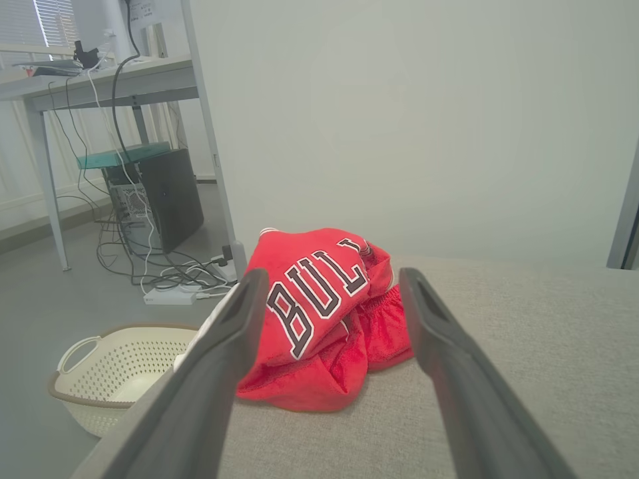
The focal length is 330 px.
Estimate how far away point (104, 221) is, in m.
2.26
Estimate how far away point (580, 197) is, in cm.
65.3
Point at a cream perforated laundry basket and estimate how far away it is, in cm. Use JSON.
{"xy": [104, 383], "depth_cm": 75.5}
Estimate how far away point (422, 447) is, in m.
0.22
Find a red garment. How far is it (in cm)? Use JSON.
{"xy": [335, 330], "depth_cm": 28.1}
